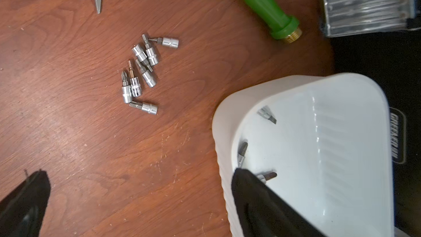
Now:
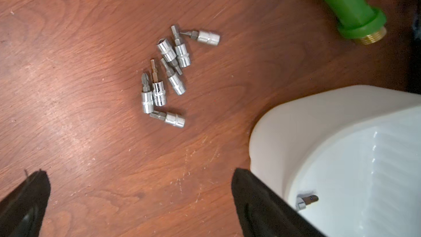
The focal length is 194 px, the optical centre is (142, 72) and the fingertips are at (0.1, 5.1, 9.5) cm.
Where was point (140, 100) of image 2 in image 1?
[121, 93]
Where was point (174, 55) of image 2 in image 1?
[145, 56]
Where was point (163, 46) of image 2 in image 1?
[136, 49]
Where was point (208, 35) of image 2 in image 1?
[170, 40]
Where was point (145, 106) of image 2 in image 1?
[124, 97]
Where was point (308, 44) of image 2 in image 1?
[250, 45]
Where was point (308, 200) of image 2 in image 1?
[268, 176]
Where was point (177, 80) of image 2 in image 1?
[149, 75]
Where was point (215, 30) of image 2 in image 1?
[176, 36]
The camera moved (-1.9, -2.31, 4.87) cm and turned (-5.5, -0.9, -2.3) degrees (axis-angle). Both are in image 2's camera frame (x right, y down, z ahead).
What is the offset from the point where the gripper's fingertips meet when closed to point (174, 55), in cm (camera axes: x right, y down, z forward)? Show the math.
In image 1: (145, 56)
Lens distortion: small
With the camera's turn undone = (145, 56) rotated by (5.5, 0.9, 2.3) degrees = (149, 37)
Parallax in x = 149 - 174 = -25 px
Pixels from centre = 149 - 142 = 7 px
Depth = (focal length * move right - pixels from centre * move ahead) / parallax = (194 * (-1.9) - 7 * 4.87) / (-25) = (-368.6 - 34.09) / (-25) = -402.69 / (-25) = 16.1 cm
Right of the camera = (x - centre x) * depth / focal length = (174 - 142) * 16.1 / 194 = 2.7 cm
Down from the camera = (y - centre y) * depth / focal length = (55 - 72) * 16.1 / 194 = -1.4 cm
From the fingertips = (right, down, depth) - fingertips = (2.7, -1.4, 16.1) - (0.1, 5.1, 9.5) = (2.6, -6.5, 6.6) cm
Between the fingers? no
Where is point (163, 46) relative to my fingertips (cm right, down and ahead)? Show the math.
In image 1: (136, 49)
Lens distortion: small
With the camera's turn undone = (136, 49) rotated by (5.5, 0.9, 2.3) degrees = (140, 30)
Parallax in x = 140 - 163 = -23 px
Pixels from centre = 140 - 142 = -2 px
Depth = (focal length * move right - pixels from centre * move ahead) / parallax = (194 * (-1.9) - (-2) * 4.87) / (-23) = (-368.6 - (-9.74)) / (-23) = -358.86 / (-23) = 15.6 cm
Right of the camera = (x - centre x) * depth / focal length = (163 - 142) * 15.6 / 194 = 1.7 cm
Down from the camera = (y - centre y) * depth / focal length = (46 - 72) * 15.6 / 194 = -2.1 cm
From the fingertips = (right, down, depth) - fingertips = (1.7, -2.1, 15.6) - (0.1, 5.1, 9.5) = (1.6, -7.2, 6.1) cm
Between the fingers? no
